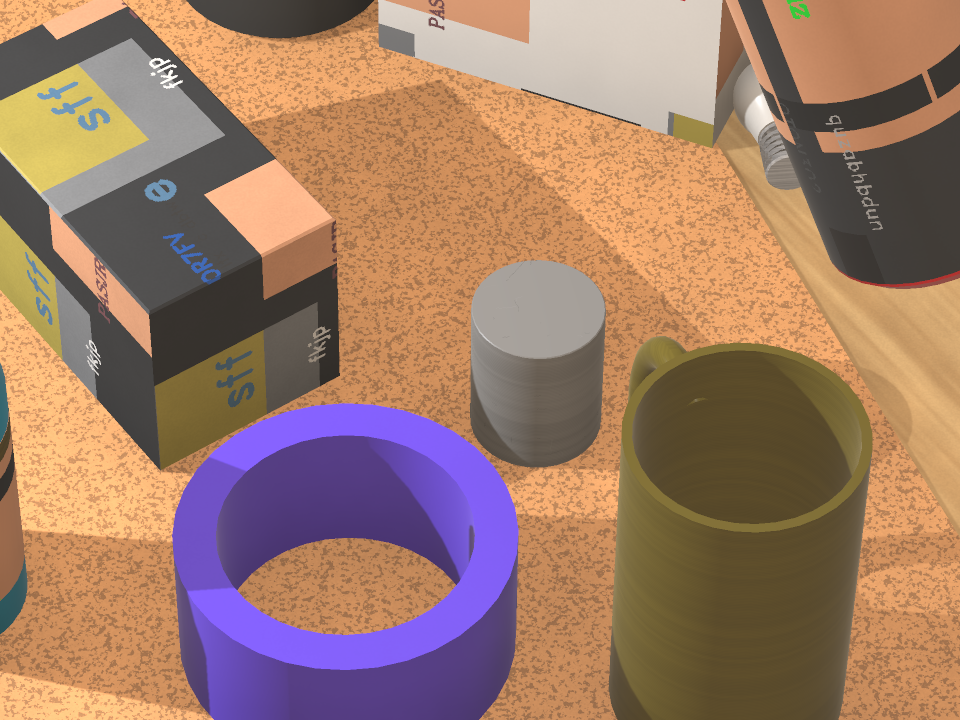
sensor-to-mug @ (725,582) distance: 1.18 m
est. distance the cylinder @ (537,363) to the point at (443,679): 0.11 m
depth to the point at (434,66): 1.45 m
the point at (40,239)–the mug @ (725,582) distance: 0.27 m
distance camera to the cylinder @ (537,363): 1.29 m
lens-to-point at (40,126) distance: 1.33 m
the point at (443,679) distance to camera: 1.23 m
